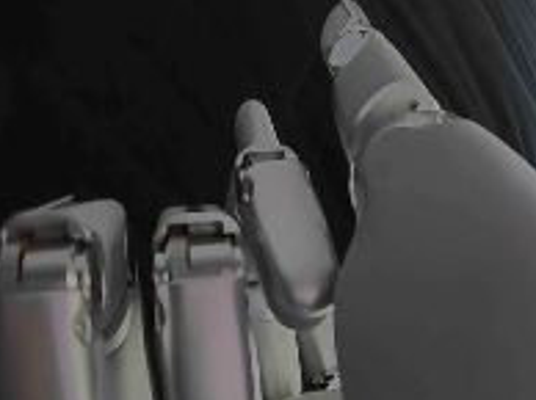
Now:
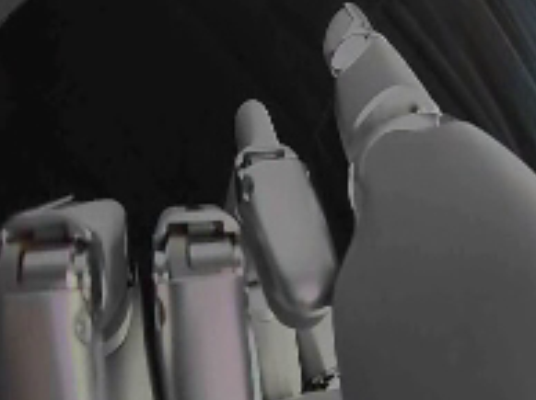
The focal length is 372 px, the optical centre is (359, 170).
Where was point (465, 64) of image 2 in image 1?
[443, 40]
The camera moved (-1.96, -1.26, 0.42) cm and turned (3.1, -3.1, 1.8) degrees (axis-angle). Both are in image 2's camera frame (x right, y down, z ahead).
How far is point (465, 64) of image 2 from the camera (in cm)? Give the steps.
Match in image 1: (443, 40)
Lens distortion: too large to triangulate
Depth by eye ≈ 136.7 cm
